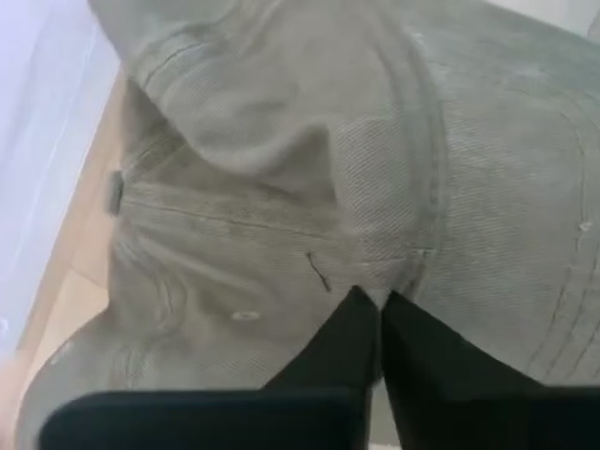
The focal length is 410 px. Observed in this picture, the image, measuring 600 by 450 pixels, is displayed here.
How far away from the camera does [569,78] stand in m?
0.122

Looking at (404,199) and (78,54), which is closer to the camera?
(404,199)

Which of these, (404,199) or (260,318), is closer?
(404,199)

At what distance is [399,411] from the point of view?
81mm

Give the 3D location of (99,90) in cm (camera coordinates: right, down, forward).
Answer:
(-7.8, -5.2, 16.4)

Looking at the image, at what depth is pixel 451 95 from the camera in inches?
4.86

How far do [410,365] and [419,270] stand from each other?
0.180 feet

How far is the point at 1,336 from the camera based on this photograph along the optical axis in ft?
0.608

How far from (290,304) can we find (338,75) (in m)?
0.076

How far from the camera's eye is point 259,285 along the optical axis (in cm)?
14.0

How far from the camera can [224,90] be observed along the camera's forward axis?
136 millimetres

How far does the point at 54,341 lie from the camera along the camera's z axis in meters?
0.180

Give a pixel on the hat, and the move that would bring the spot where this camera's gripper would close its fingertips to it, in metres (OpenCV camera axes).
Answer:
(491, 188), offset (0.040, -0.031, 0.011)

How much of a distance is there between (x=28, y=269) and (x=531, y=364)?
0.657 feet

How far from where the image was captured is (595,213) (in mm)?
118

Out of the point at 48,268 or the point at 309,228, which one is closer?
the point at 309,228

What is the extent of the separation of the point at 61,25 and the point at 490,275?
0.600ft

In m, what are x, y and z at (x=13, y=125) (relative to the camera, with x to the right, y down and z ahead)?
(-0.117, -0.041, 0.174)
